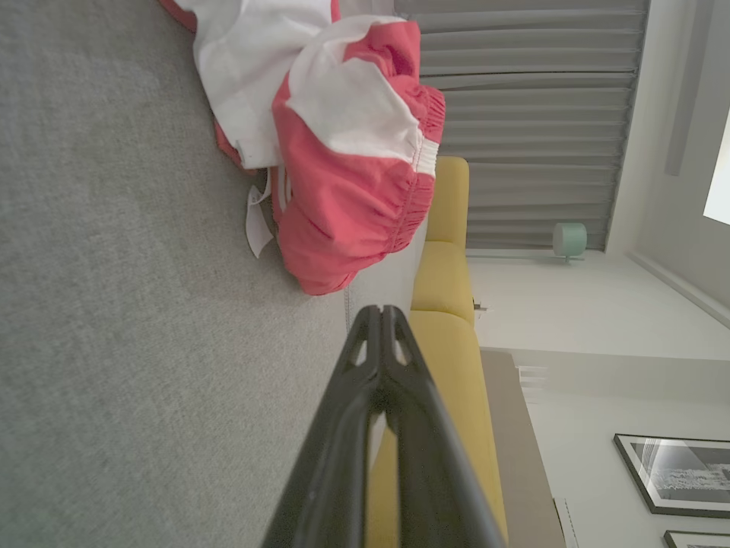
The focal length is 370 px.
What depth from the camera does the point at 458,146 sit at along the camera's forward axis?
3.51m

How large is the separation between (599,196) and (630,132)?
586mm

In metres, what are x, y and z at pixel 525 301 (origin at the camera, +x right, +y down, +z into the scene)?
(1.137, 0.192, 2.586)

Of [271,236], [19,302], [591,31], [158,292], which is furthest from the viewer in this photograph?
[591,31]

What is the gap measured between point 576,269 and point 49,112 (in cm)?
360.6

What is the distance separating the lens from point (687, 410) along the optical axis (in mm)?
1823

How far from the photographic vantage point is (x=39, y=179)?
0.11 metres

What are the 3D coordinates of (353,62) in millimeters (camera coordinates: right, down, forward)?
(-4, -77, 138)

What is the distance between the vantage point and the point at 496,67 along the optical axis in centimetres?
321.6

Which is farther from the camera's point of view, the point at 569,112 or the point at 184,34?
the point at 569,112

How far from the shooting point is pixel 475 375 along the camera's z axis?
4.383 feet

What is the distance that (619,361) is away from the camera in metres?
1.89

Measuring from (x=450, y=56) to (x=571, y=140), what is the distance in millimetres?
1312

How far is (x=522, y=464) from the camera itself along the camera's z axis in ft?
4.22

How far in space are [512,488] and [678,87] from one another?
355.0 centimetres

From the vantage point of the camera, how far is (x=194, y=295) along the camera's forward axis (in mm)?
166

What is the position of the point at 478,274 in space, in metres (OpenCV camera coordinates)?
(0.966, 0.004, 3.126)

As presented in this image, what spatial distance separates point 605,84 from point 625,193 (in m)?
0.96

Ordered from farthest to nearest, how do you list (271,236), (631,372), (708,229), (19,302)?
1. (708,229)
2. (631,372)
3. (271,236)
4. (19,302)

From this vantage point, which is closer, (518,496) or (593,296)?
(518,496)

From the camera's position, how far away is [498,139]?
3.42 m

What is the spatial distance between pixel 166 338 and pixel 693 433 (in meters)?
2.40

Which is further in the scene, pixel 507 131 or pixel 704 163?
pixel 507 131
